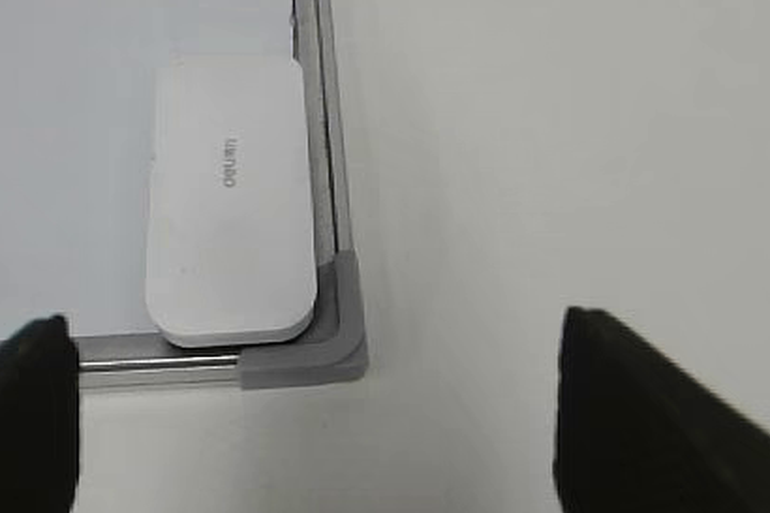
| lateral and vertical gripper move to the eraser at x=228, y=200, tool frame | left: 3.1 centimeters / down: 9.0 centimeters |
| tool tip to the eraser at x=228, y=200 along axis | 24.3 centimeters |
